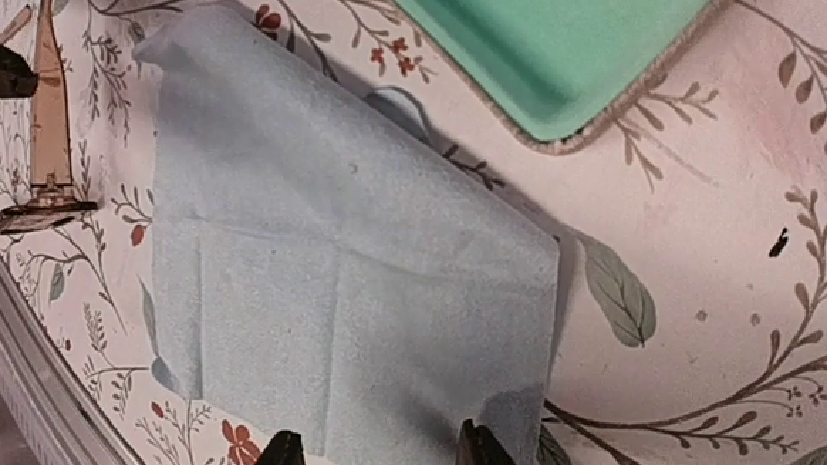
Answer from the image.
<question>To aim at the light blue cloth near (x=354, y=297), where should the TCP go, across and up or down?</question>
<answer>Left by 0.6cm, up by 1.6cm</answer>
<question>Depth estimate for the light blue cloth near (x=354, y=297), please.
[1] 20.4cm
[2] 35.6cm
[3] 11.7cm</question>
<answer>3</answer>
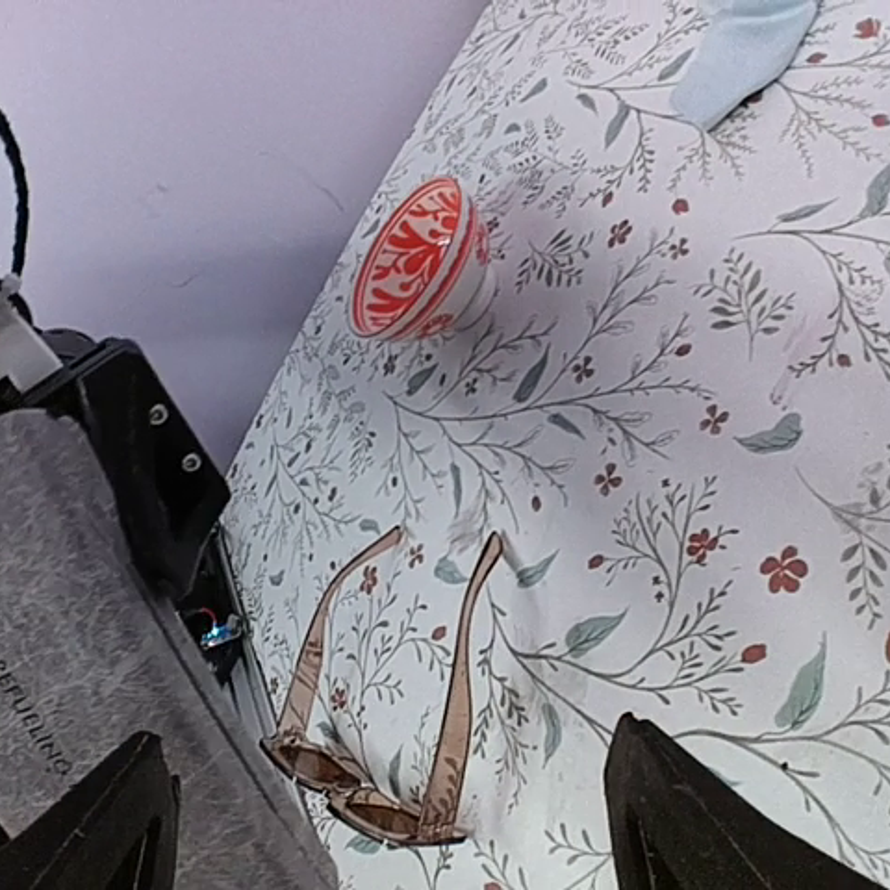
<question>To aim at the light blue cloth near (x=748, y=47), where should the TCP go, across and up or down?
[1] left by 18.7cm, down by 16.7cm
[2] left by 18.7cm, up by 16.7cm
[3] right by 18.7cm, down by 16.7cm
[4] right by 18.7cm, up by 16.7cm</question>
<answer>4</answer>
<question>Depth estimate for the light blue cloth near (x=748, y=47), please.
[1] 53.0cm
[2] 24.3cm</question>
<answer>2</answer>
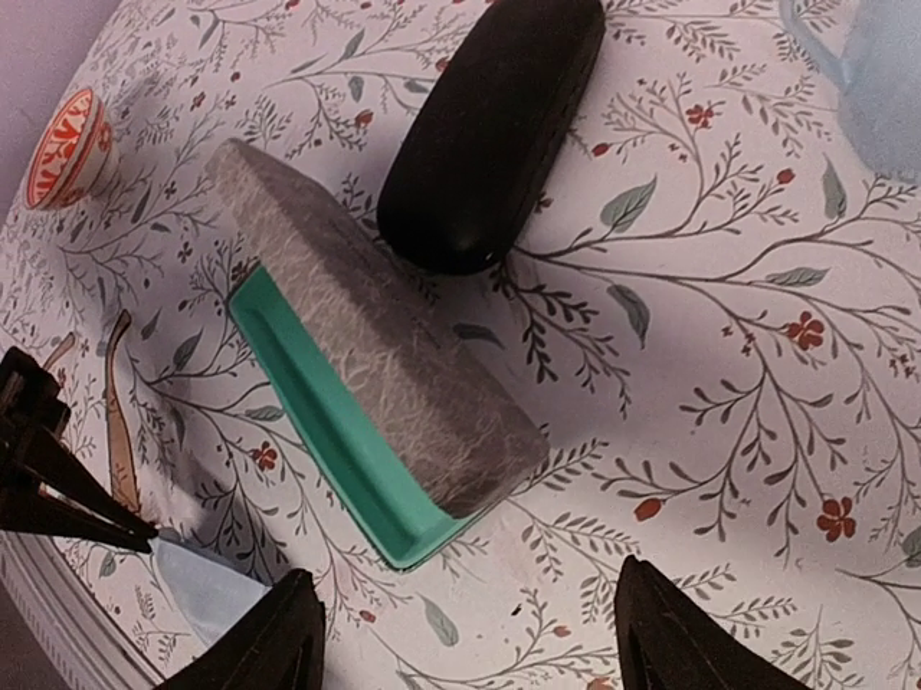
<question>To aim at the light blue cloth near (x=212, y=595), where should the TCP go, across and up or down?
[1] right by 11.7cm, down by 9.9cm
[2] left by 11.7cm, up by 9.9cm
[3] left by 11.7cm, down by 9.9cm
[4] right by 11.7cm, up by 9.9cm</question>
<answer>3</answer>
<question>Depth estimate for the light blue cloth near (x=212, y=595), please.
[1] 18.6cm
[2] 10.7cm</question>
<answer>1</answer>
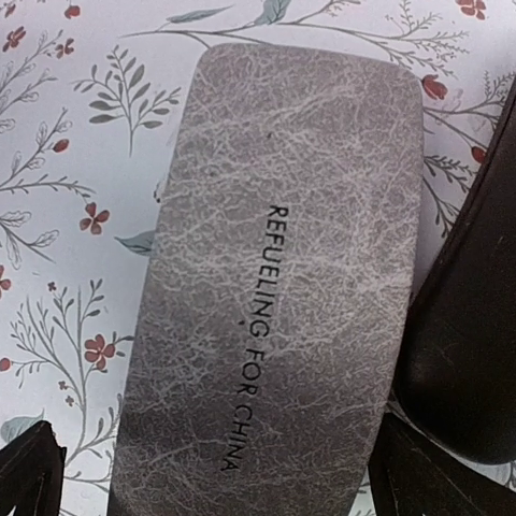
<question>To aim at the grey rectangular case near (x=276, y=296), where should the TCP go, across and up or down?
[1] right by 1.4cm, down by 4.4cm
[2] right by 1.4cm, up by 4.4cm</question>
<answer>2</answer>
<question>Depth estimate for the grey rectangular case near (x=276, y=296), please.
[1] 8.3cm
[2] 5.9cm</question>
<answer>1</answer>
